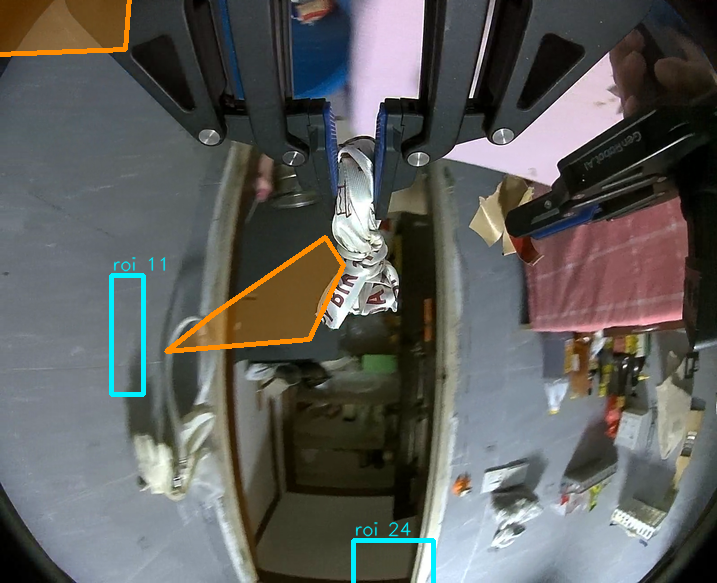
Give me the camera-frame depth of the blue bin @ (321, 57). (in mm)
About 319 mm
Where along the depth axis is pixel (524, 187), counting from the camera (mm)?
About 161 mm
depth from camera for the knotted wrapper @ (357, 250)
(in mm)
About 130 mm
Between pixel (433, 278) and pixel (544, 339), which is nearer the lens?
Pixel (544, 339)
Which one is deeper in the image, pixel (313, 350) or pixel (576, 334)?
Pixel (313, 350)
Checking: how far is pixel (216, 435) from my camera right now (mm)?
About 688 mm
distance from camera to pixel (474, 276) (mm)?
About 778 mm
